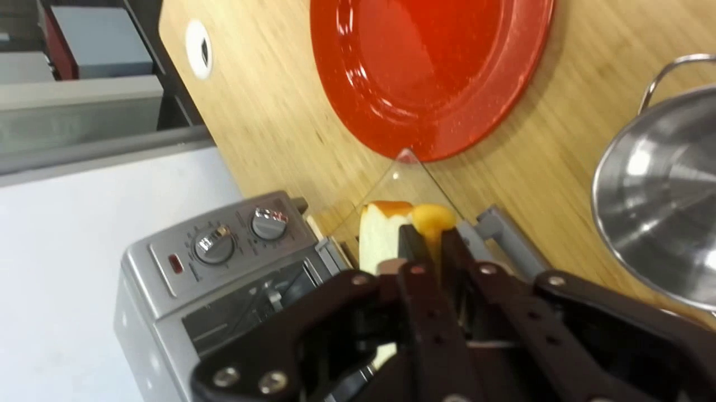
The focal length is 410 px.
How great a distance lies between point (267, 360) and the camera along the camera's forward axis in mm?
88

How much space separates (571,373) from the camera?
7.6cm

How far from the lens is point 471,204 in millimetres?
393

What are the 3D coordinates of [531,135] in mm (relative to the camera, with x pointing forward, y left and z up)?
(334, -141, 55)

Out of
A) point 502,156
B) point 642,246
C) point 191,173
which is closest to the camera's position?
point 642,246

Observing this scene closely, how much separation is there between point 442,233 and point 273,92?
0.49 m

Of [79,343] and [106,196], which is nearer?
[79,343]

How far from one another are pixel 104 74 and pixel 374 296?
153.88 inches

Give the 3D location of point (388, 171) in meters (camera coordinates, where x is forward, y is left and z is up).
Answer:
(0.461, -0.034, 0.035)

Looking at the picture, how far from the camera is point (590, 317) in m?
0.11

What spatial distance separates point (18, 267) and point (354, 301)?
657 millimetres

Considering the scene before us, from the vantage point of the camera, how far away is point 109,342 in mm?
576

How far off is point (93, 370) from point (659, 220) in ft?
2.15

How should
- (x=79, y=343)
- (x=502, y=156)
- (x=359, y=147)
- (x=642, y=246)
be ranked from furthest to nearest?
(x=79, y=343) → (x=359, y=147) → (x=502, y=156) → (x=642, y=246)

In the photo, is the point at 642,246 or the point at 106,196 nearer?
the point at 642,246

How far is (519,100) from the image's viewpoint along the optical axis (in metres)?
0.33

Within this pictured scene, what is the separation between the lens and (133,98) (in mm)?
3264

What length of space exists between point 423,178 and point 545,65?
158mm

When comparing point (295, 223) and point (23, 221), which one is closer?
point (295, 223)

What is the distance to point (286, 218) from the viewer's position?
451 mm

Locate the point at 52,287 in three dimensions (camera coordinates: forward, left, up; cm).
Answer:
(57.5, 42.7, -11.9)

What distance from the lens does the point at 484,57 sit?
341 millimetres

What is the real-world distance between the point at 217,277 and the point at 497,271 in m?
0.34
